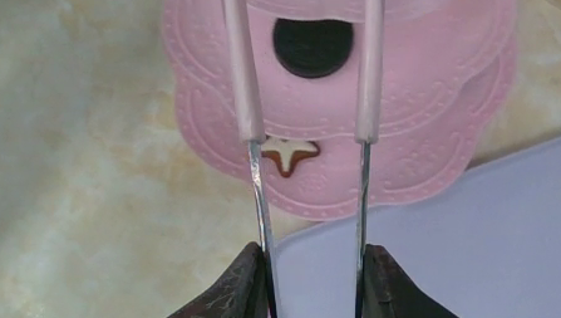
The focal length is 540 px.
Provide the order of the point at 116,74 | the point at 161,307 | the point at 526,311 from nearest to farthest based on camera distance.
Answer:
the point at 526,311, the point at 161,307, the point at 116,74

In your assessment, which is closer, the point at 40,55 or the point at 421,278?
the point at 421,278

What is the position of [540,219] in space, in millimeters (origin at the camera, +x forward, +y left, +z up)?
(386, -194, -45)

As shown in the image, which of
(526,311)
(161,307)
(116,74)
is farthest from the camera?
(116,74)

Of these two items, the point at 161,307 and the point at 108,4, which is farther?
the point at 108,4

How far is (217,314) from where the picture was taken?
0.093 meters

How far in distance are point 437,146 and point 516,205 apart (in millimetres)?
74

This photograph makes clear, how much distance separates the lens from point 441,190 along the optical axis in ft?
1.239

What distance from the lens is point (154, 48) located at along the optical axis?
0.442 metres

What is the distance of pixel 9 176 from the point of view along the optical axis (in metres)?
0.439

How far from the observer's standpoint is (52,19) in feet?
1.493

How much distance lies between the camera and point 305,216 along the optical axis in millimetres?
387

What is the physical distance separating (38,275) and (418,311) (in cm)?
39.6

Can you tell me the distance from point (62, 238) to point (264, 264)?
13.44 inches

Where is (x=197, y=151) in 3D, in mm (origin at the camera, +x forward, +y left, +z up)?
(402, 59, 5)

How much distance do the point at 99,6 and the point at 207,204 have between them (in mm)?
182

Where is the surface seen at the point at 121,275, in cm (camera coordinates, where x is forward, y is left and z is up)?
(41.8, 11.8, -8.8)

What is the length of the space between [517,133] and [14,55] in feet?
1.310

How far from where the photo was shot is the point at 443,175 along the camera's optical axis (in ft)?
1.253

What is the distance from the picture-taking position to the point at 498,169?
39.5cm

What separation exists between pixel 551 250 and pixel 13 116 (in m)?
0.426

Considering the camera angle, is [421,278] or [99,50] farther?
[99,50]

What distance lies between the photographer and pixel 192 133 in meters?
0.407
